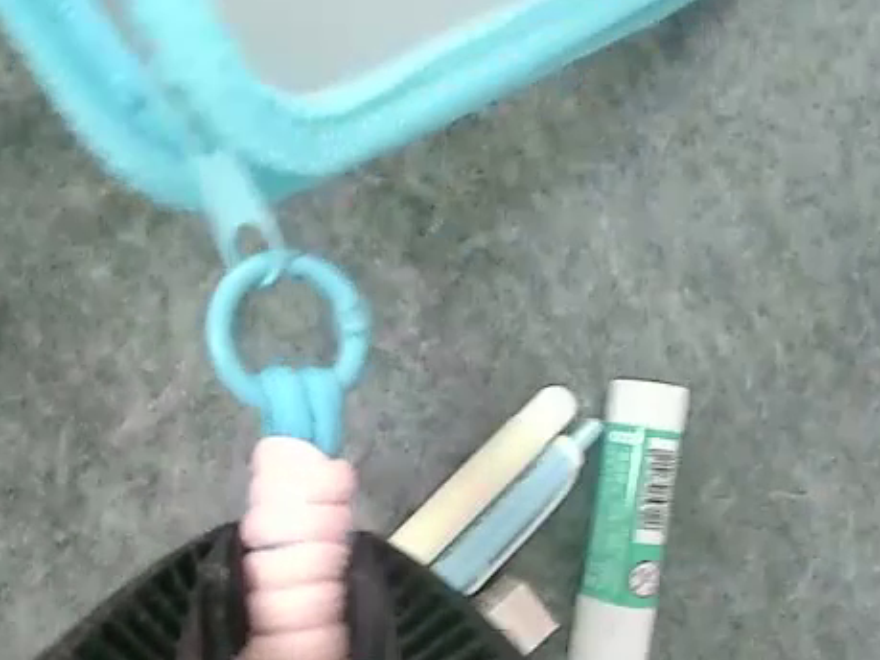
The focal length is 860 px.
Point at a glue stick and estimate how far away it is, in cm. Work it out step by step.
Location: (629, 526)
Endpoints: (589, 529), (665, 541)
Size in pixels = √((665 - 589)² + (541 - 529)²) = 77 px
Physical size ≈ 2.0 cm
Distance = focal length · physical size / size in pixels = 860 · 2.0 / 77 = 22.3 cm
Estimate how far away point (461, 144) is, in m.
0.235
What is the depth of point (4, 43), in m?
0.218
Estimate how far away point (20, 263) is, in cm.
22.0
